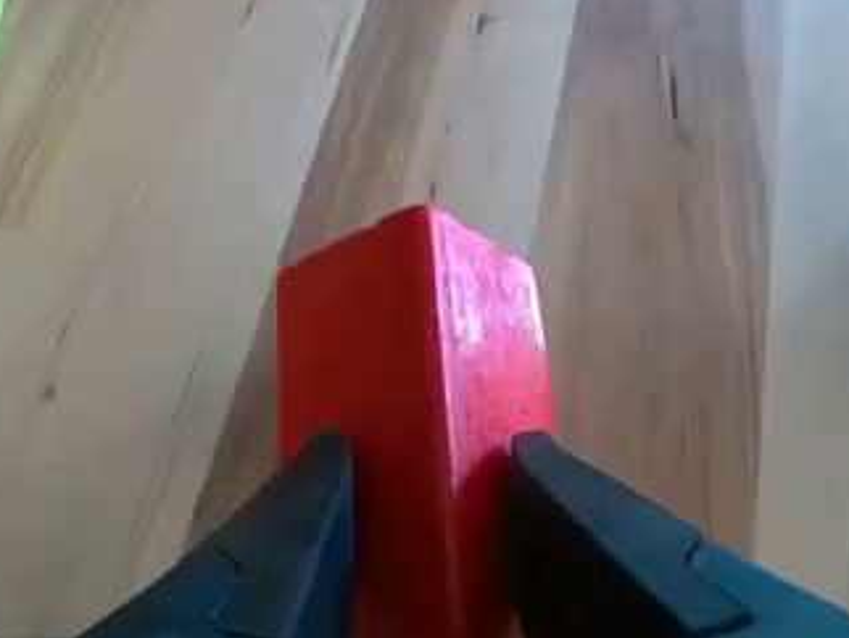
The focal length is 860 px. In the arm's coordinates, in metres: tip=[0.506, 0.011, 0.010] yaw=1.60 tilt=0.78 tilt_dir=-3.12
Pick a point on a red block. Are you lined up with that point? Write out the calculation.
Red block: pixel (420, 409)
Spot straight below the gripper: (438, 467)
Offset right in the image ≈ -0.004 m
Offset up in the image ≈ 0.002 m
Image right, in the arm's axes = (cos(yaw), sin(yaw)) = (cos(1.60), sin(1.60)) = (-0.029, 1.000)
Image up, in the arm's axes = (-sin(yaw), cos(yaw)) = (-1.000, -0.029)
Move = offset right × image right + offset up × image up = -0.004 × (-0.029, 1.000) + 0.002 × (-1.000, -0.029) = (-0.002, -0.004) m
Target = tip + move = (0.506, 0.011) + (-0.002, -0.004) = (0.504, 0.007) m
Distance to move = √((-0.002)² + (-0.004)²) = 0.004 m
Lined up (within 0.02 m)? 0.004 < 0.02, so yes
